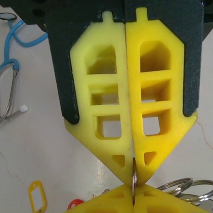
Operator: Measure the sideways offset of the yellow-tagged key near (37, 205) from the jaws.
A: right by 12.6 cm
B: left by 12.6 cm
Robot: B
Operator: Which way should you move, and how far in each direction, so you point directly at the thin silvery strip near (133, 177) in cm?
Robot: Left by 0.1 cm, up by 1.7 cm
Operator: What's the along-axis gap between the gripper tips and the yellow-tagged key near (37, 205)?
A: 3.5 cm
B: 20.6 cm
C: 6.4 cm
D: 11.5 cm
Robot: D
